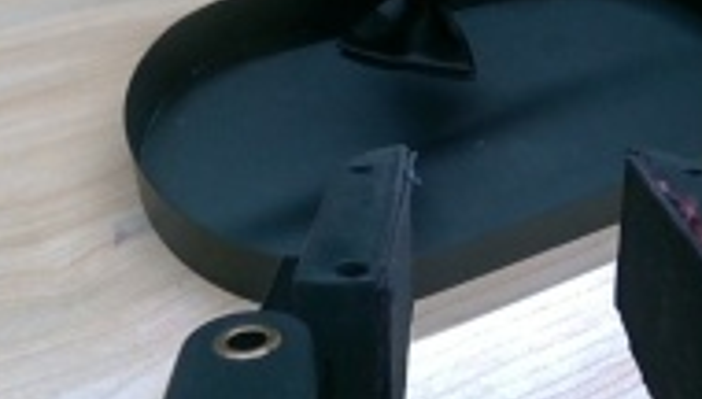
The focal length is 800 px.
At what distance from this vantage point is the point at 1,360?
263 mm

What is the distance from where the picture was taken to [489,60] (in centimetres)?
36.9

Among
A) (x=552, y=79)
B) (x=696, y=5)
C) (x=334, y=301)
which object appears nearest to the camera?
(x=334, y=301)

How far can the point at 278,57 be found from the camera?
0.362m

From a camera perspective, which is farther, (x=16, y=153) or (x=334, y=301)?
(x=16, y=153)

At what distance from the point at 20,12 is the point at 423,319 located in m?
0.235

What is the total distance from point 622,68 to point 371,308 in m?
0.329

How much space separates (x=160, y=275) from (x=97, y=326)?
0.026m

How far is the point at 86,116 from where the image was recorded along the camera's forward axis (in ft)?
1.099

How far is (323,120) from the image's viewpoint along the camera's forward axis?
0.337 m

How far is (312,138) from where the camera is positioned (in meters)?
0.330

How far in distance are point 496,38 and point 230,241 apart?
0.184m

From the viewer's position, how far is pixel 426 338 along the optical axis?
0.273m

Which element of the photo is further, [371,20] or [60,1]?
[60,1]

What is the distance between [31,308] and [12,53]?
0.439 ft

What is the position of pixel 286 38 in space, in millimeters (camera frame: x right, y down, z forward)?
(-28, -73, 365)

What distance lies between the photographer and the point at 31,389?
10.11 inches

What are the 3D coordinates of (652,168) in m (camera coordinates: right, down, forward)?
(0.037, -0.004, 0.096)

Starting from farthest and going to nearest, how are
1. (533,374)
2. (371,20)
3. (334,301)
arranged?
(371,20) > (533,374) > (334,301)

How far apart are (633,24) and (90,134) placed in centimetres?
26.3

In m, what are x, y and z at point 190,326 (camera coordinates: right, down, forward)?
(-0.052, 0.042, 0.274)

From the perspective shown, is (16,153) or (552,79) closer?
(16,153)

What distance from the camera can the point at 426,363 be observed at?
267 millimetres
